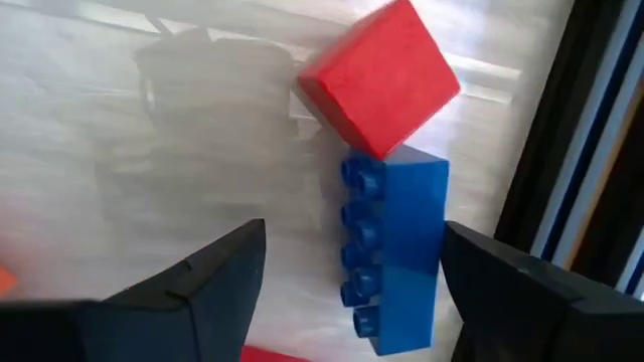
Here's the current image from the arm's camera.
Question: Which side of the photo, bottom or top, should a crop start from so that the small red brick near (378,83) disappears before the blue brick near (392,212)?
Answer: Top

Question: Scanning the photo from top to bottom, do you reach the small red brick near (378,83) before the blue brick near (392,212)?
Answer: Yes

